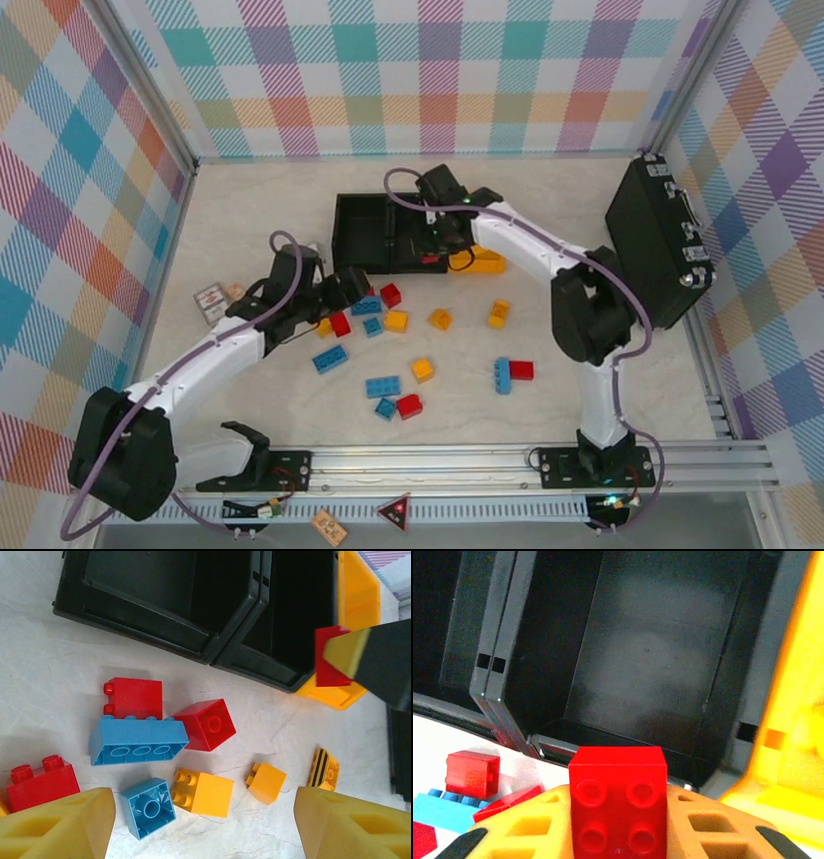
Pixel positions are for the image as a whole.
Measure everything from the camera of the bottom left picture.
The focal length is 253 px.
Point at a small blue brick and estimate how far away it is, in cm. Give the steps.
Position in the image: (147, 806)
Endpoints: (125, 817), (171, 798)
Size in pixels = √((171 − 125)² + (817 − 798)²) = 50 px
True size ≈ 3.5 cm
Depth = focal length × true size ÷ size in pixels = 253 × 3.5 ÷ 50 = 17.7 cm
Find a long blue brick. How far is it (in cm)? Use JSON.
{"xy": [137, 741], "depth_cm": 16.8}
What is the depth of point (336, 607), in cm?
25.9
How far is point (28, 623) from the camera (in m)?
0.165
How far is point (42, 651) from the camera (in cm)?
16.8
